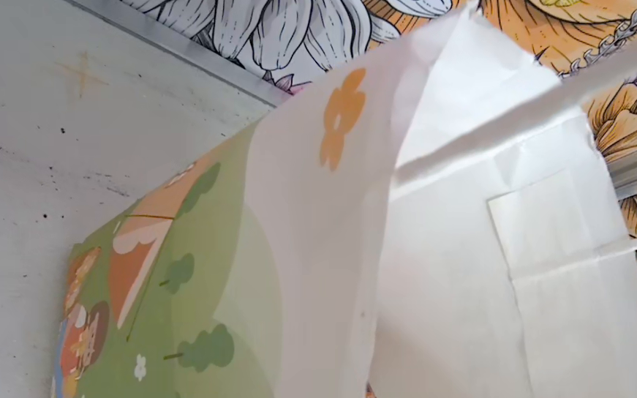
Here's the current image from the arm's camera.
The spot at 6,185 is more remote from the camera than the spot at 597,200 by 9.4 centimetres.
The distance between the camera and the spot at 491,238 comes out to 21.9 centimetres.
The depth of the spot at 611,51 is 50.0 centimetres.
